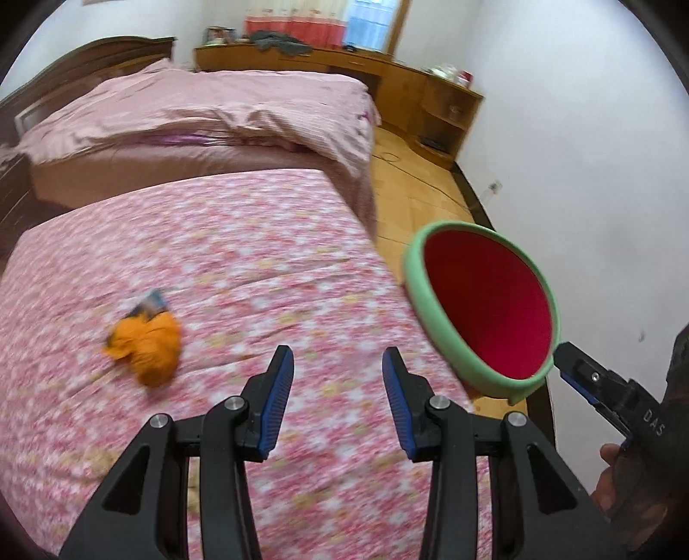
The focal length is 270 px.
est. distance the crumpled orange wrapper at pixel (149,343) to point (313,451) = 13.8 centimeters
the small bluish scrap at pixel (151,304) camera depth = 18.2 centimeters
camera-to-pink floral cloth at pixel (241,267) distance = 24.2 centimeters
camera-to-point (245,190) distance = 32.5 centimeters
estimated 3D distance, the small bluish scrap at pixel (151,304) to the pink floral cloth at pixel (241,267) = 9.4 centimeters
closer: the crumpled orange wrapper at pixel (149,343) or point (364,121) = the crumpled orange wrapper at pixel (149,343)
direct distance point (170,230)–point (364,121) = 93.2 centimeters
